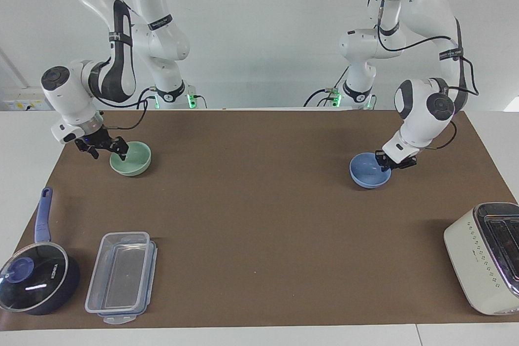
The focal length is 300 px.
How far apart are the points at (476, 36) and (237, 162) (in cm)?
159.3
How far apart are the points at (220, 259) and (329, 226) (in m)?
0.35
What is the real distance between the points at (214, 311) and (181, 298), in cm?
9.8
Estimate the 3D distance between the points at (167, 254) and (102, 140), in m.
0.39
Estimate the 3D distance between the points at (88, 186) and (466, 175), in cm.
131.5
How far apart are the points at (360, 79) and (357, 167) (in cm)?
40.4
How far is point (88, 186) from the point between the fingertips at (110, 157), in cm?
12.2
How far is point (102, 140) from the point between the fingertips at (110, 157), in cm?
12.9
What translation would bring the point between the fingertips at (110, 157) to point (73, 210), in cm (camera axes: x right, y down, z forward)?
-9.1, 17.0, -5.2
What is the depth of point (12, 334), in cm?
76.1
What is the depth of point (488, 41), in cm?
173.6
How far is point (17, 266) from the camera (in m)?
0.74
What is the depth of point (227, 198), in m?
1.00
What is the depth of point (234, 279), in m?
0.86
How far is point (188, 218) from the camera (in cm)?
96.1
